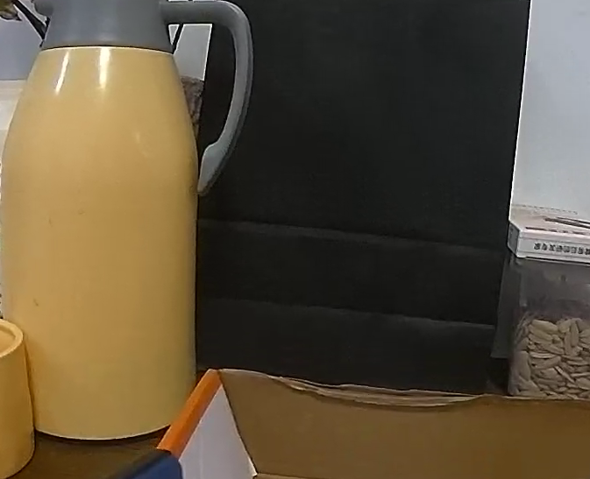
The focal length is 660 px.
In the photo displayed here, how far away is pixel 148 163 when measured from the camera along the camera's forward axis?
0.398 metres

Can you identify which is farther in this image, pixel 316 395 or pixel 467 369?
pixel 467 369

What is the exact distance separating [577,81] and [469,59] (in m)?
0.168

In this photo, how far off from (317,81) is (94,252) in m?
0.228

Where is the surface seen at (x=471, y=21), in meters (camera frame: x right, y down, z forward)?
(0.131, -0.171, 0.476)

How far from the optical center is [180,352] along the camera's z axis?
1.450 ft

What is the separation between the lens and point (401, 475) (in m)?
0.357

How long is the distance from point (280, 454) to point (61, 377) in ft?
0.487

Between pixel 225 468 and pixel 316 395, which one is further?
pixel 316 395

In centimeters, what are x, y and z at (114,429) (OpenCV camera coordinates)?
(-12.0, 12.0, 40.3)

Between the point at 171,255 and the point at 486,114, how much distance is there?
257 mm

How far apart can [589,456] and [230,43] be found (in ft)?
1.332

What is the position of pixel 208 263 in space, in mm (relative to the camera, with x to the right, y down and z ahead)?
(-72, 19, 536)

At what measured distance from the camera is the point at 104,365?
1.304 ft

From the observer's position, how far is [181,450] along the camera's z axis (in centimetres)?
27.6

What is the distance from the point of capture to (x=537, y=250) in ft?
1.483

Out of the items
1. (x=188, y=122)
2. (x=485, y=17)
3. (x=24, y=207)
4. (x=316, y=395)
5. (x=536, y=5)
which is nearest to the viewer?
(x=316, y=395)

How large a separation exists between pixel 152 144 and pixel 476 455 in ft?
0.882

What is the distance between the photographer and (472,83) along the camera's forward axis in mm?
483

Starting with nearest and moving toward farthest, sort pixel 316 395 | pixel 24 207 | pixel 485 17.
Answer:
pixel 316 395 < pixel 24 207 < pixel 485 17

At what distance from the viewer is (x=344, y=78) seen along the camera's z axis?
506 mm

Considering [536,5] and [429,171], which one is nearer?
[429,171]

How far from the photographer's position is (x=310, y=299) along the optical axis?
0.528 m
